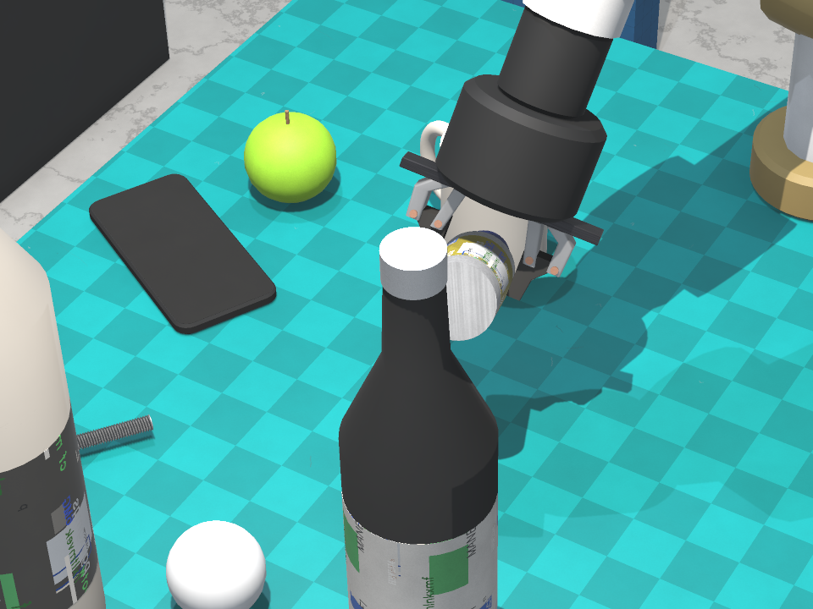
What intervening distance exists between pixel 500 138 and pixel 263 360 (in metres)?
0.265

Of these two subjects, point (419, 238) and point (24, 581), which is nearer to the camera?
point (419, 238)

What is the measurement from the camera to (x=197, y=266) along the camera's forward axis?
1.392 metres

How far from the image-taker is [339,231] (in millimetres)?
1429

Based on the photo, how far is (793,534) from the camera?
121.8 centimetres

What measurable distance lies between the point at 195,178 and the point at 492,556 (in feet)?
1.651

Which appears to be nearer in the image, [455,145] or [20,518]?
[20,518]

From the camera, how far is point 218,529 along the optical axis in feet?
3.802

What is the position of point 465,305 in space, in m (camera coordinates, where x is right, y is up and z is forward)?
(0.032, -0.001, 1.169)

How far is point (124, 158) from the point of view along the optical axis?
149.3cm

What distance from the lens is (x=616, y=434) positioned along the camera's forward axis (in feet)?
4.202

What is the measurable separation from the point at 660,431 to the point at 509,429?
0.295 feet

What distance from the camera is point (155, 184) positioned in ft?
4.781

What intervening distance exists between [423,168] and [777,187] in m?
0.325

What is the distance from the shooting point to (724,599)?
1184mm

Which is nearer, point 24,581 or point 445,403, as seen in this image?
point 445,403

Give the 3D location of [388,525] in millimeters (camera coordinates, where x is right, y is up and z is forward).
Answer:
(-9, -104, 1014)

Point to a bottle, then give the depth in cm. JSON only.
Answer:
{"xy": [418, 452], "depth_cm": 98.8}

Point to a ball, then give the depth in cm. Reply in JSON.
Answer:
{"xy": [216, 567], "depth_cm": 114.5}
